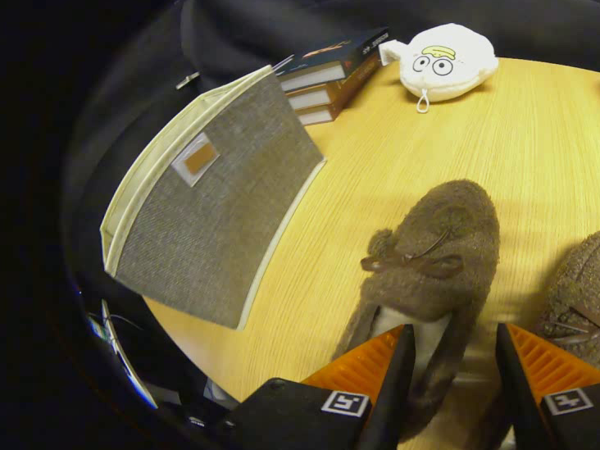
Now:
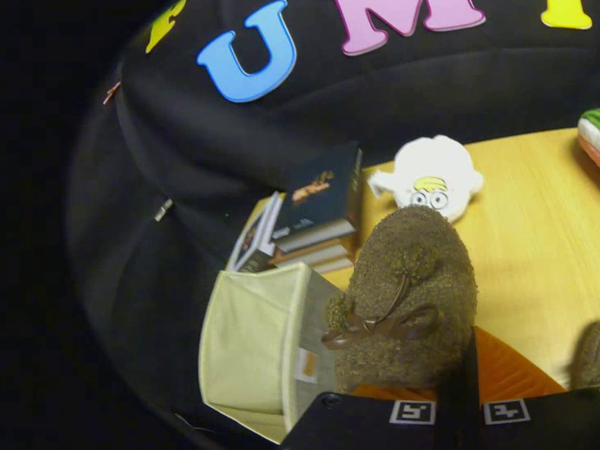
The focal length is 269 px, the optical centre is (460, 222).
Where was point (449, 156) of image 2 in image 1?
[471, 42]
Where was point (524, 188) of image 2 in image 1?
[543, 97]
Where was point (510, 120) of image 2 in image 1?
[553, 55]
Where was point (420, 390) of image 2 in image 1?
on the gripper
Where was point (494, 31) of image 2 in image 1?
out of view
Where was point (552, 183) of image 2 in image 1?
[577, 101]
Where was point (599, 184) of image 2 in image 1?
out of view
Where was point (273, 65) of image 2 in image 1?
out of view
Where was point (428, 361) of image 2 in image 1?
on the gripper
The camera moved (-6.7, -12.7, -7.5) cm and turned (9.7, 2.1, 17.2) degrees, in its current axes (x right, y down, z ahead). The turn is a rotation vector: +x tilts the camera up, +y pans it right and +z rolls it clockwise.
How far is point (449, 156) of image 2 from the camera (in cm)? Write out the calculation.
Same point in image 1: (471, 42)
Lens distortion: too large to triangulate
Depth by eye ≈ 46.7 cm
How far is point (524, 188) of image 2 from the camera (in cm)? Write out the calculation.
Same point in image 1: (543, 97)
Lens distortion: too large to triangulate
Depth by eye ≈ 51.2 cm
